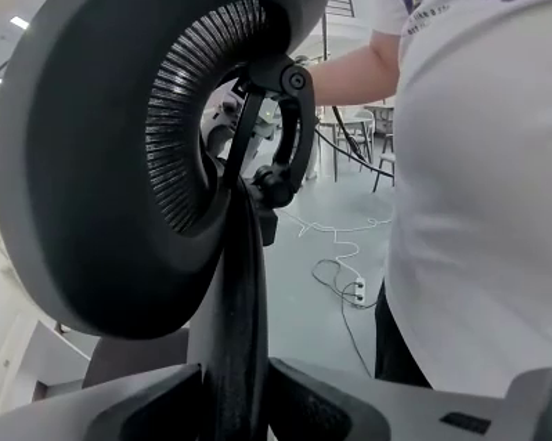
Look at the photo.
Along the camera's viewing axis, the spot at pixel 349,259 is 1.42 m out.
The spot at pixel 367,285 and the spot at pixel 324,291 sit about 0.27 m from each other.
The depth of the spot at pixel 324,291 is 1.21 m.
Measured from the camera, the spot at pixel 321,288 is 1.22 m away.
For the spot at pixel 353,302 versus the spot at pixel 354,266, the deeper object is the spot at pixel 354,266.
